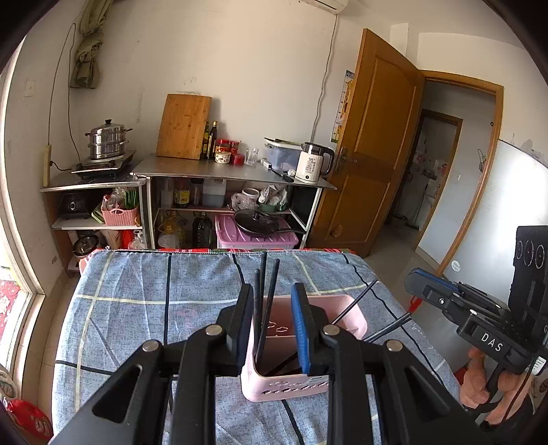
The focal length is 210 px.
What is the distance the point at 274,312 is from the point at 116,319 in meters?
0.284

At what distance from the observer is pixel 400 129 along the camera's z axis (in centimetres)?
129.2

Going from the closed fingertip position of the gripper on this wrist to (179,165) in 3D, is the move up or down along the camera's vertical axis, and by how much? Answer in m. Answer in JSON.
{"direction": "up", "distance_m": 0.429}

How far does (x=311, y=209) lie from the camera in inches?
53.01

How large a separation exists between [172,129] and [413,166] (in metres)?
3.445

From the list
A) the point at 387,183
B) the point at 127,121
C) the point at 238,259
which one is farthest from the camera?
the point at 387,183

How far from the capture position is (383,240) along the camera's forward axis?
8.308 feet

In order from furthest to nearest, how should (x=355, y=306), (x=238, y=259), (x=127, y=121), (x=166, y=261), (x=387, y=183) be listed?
1. (x=387, y=183)
2. (x=127, y=121)
3. (x=238, y=259)
4. (x=166, y=261)
5. (x=355, y=306)

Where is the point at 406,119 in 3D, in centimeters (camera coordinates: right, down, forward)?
(110.8, -94.7, 125.7)

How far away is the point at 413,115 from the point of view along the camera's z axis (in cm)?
125.0

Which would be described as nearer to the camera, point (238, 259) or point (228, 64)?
point (238, 259)

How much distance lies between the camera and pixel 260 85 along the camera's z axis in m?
1.185

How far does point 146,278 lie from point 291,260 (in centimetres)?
35.4

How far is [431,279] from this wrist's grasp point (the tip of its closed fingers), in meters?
0.135

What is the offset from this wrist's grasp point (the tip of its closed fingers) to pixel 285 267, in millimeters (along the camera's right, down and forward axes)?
(36, 43, 384)

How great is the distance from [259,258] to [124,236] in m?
1.161

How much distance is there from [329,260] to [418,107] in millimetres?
1717

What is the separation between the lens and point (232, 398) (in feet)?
0.755

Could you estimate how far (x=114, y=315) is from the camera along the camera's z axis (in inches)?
11.11

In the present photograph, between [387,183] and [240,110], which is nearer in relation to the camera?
[240,110]

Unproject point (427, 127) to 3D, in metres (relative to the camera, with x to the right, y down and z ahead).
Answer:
(2.485, -1.716, 2.309)

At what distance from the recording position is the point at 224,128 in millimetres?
1286

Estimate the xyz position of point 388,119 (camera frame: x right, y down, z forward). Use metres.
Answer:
(0.878, -0.866, 1.216)

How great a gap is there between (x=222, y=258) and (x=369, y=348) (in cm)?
45.3

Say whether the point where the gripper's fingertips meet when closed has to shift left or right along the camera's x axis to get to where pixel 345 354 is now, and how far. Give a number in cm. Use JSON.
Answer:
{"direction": "right", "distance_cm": 2.8}

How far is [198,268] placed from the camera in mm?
448

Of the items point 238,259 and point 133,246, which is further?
point 133,246
